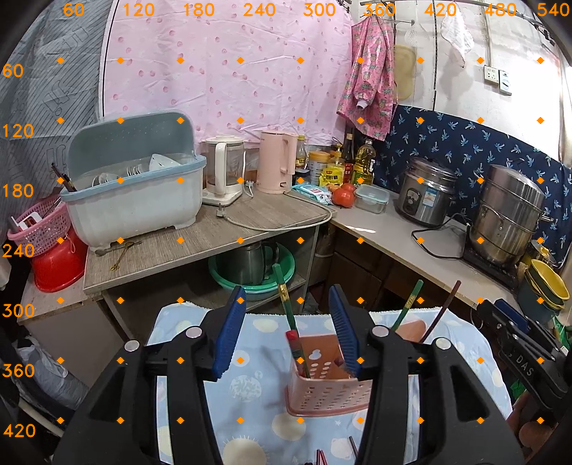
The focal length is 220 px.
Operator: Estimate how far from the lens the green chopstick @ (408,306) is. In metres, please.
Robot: 0.237 m
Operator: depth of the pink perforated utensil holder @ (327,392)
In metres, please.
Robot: 0.202 m
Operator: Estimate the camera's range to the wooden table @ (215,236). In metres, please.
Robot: 0.561 m
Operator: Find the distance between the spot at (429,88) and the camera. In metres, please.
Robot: 0.846 m
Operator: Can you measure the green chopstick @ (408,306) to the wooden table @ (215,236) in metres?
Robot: 0.478 m
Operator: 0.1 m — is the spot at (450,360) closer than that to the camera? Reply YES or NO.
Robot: YES
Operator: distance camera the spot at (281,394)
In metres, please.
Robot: 0.279 m
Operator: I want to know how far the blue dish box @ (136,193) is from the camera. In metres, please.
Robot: 0.421 m
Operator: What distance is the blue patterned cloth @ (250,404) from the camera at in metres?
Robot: 0.257 m
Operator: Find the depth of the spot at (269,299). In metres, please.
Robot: 0.841 m
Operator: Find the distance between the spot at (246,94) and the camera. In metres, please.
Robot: 0.738 m
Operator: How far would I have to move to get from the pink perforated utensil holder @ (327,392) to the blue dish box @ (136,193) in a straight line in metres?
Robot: 0.530 m
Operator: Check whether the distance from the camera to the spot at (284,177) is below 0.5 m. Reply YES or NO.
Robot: NO
